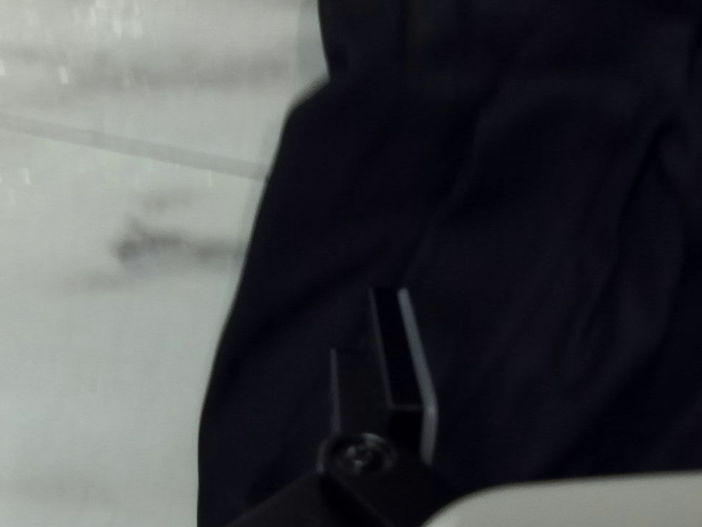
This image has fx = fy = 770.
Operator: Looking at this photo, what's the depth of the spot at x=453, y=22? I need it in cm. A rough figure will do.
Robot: 20 cm
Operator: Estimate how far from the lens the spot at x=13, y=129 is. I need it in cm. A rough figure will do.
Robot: 21 cm
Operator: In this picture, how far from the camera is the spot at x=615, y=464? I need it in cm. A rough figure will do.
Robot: 23 cm
